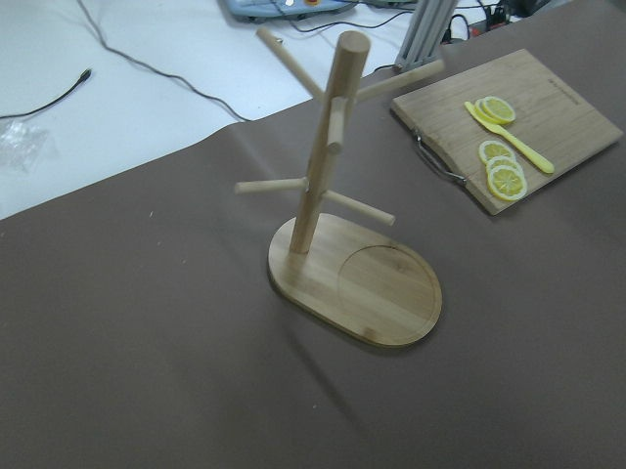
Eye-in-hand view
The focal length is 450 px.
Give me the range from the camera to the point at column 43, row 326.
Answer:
46.9 cm
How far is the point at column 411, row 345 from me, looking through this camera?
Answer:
52.0 cm
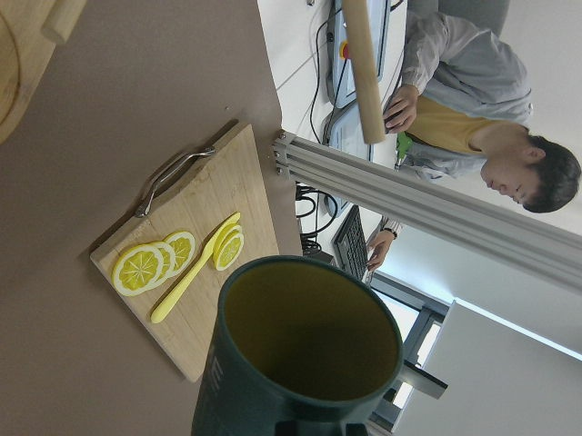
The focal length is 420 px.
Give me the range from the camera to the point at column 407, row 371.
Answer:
107.4 cm
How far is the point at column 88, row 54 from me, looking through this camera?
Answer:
33.4 cm
